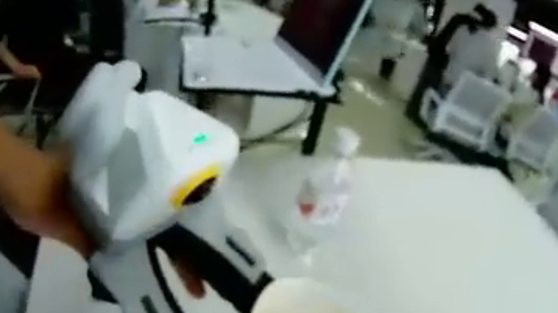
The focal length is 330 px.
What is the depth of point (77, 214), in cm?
15.9
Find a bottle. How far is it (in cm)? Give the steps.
Location: (324, 193)
Endpoints: (304, 182), (346, 203)
Size in the image = sqrt((346 - 304)^2 + (203 - 182)^2) = 47 px
Real size: about 5.6 cm
Depth = focal length * real size / size in the image = 330 * 5.6 / 47 = 39.3 cm
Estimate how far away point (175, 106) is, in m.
0.141
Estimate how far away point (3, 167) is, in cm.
15.9
